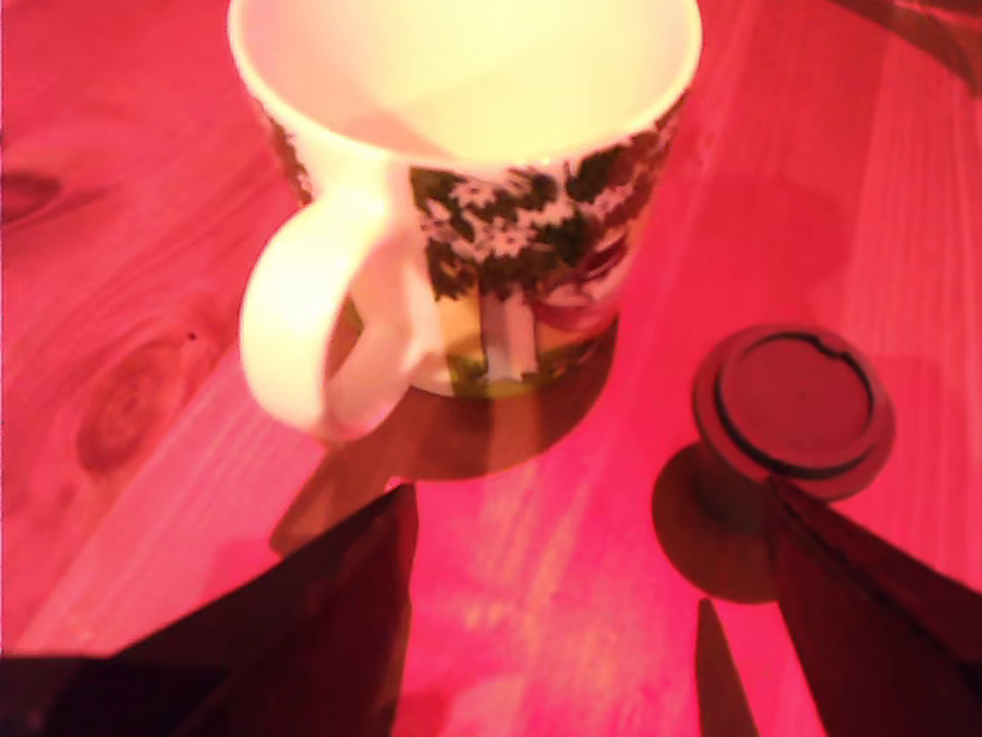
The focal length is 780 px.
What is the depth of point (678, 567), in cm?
16.3
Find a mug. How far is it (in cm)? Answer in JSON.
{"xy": [467, 79], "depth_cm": 18.7}
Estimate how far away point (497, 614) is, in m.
0.155
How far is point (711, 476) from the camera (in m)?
0.154
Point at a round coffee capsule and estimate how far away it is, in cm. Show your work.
Pixel: (792, 406)
Edge pixels: (696, 382), (893, 430)
Span in the image = sqrt((893 - 696)^2 + (430 - 382)^2) = 203 px
Actual span ≈ 3.6 cm
Distance from the camera = focal length * actual span / span in the image = 780 * 3.6 / 203 = 13.8 cm
